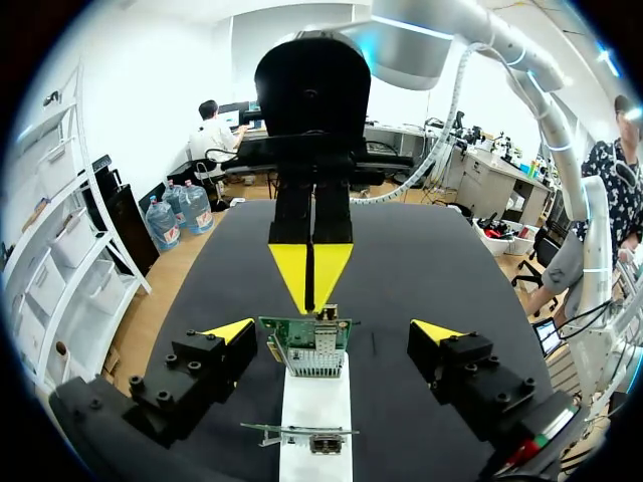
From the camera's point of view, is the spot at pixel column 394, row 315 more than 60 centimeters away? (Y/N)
N

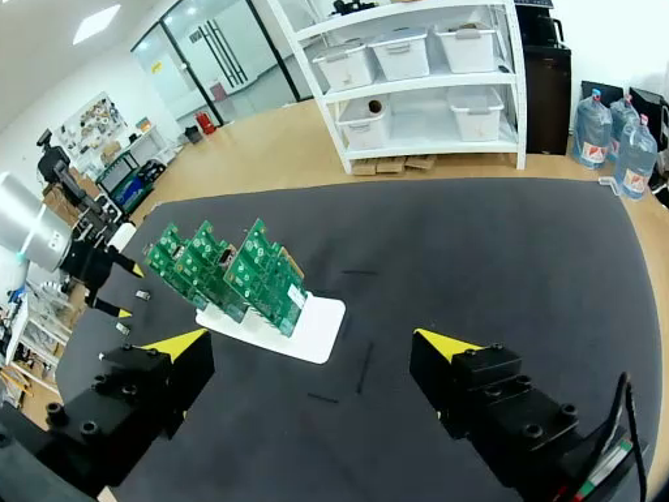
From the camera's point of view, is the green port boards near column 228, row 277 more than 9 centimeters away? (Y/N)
Y

